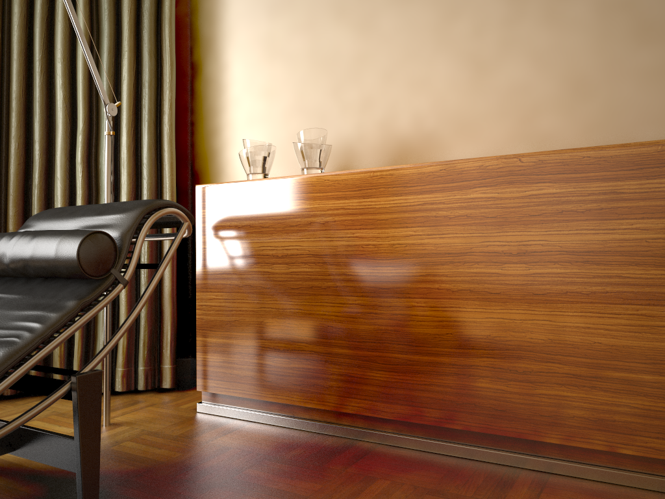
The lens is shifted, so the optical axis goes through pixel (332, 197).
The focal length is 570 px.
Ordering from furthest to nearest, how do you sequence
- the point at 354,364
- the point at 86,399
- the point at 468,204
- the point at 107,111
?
the point at 107,111 > the point at 354,364 > the point at 468,204 > the point at 86,399

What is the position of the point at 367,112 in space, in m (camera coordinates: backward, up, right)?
(-2.43, 0.36, 0.15)

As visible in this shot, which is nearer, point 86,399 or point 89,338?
point 86,399

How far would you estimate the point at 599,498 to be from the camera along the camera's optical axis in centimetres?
143

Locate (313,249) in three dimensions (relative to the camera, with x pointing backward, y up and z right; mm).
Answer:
(-2012, -180, -67)

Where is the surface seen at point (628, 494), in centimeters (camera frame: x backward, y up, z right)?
(-145, -75, 75)

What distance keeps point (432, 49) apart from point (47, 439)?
1860mm

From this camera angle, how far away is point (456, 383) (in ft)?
5.67

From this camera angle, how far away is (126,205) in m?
1.72

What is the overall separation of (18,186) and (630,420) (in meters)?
2.52

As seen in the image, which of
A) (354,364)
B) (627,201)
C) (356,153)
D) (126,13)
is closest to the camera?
(627,201)

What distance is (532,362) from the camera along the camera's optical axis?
5.32 feet

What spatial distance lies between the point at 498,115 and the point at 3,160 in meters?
2.18

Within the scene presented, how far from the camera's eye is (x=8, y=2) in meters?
2.66

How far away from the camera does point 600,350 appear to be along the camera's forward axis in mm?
1534

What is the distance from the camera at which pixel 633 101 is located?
75.7 inches

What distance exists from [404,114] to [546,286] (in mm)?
991

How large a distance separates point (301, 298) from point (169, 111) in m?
1.22

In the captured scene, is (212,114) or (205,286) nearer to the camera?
(205,286)

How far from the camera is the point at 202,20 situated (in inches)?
116

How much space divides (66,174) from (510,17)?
2.03 metres

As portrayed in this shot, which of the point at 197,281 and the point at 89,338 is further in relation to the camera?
the point at 89,338

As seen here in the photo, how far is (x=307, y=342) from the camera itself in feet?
6.57
